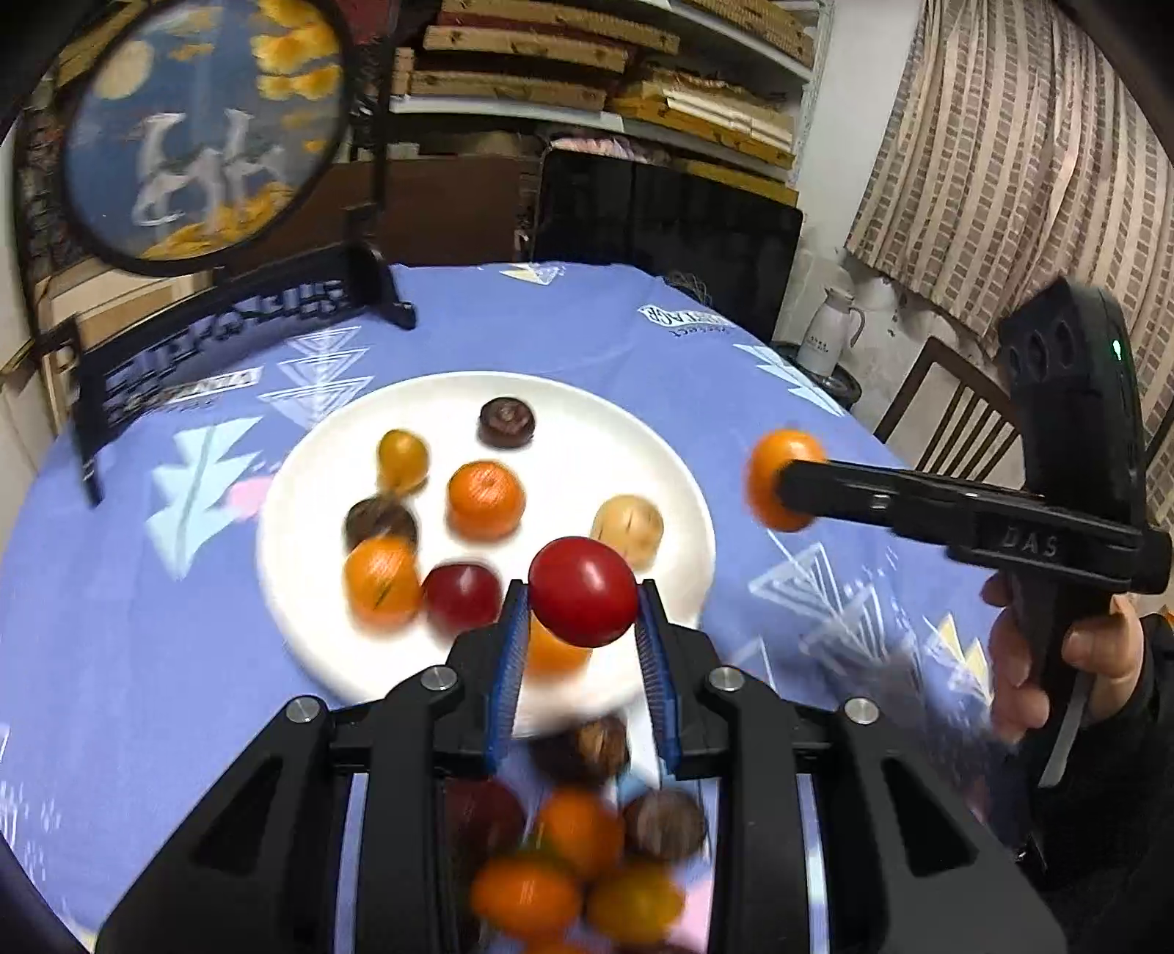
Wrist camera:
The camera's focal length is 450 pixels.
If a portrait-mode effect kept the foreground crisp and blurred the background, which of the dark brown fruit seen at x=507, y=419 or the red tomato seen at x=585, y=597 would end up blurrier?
the dark brown fruit
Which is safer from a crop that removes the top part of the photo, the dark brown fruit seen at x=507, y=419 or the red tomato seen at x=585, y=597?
the red tomato
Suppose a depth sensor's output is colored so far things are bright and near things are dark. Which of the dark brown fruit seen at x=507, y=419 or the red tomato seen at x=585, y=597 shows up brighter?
the dark brown fruit
